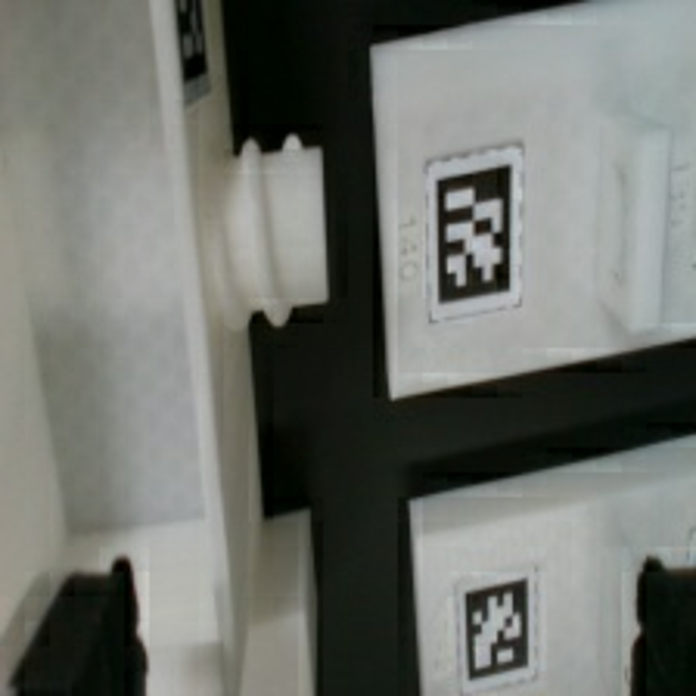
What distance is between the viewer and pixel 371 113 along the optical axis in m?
0.138

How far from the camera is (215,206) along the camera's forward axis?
0.104 m

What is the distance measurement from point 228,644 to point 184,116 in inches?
2.60

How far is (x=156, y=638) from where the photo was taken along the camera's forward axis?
13.6cm

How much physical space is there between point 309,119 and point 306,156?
0.032 m

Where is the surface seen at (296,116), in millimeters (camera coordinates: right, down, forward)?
(-16, -36, 137)

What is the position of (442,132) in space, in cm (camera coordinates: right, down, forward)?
(2.4, -3.1, 12.9)

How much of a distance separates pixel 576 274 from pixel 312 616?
9.6 centimetres

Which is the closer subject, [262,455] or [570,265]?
[570,265]

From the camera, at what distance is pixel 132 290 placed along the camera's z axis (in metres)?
0.143

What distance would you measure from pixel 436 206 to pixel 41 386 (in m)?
0.120

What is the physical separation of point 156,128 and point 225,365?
0.046m

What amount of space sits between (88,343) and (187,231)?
0.068m

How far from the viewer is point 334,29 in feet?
0.438

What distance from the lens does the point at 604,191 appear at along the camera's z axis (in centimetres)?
13.0

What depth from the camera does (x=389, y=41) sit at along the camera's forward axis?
134 mm

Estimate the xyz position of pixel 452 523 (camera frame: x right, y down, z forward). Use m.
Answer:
(0.031, 0.032, 0.155)

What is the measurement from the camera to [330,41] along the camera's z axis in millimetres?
134

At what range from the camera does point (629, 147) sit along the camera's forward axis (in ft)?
0.389

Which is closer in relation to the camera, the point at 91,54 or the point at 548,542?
the point at 91,54

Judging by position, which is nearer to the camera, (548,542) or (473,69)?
(473,69)
